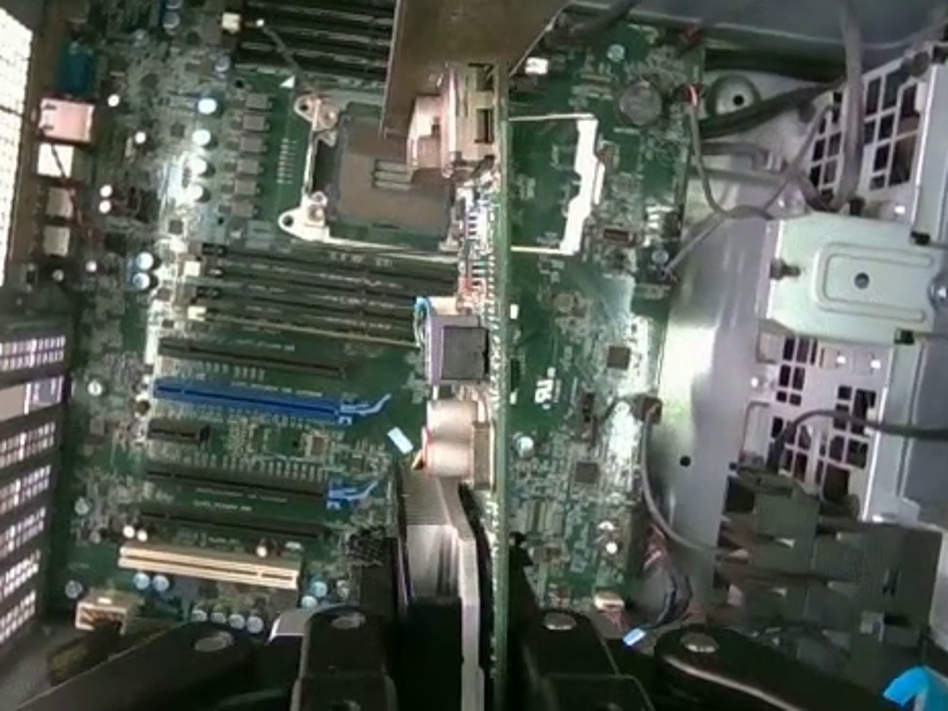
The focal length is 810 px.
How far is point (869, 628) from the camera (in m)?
0.320
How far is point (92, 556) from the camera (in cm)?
39.2
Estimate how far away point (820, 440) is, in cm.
35.8
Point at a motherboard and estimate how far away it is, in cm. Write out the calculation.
Position in the image: (323, 313)
Edge pixels: (57, 283), (656, 352)
Size in pixels = √((656 − 57)² + (352 − 283)²) = 603 px
Actual size ≈ 29.2 cm
Distance = focal length × actual size / size in pixels = 810 × 29.2 / 603 = 39.2 cm
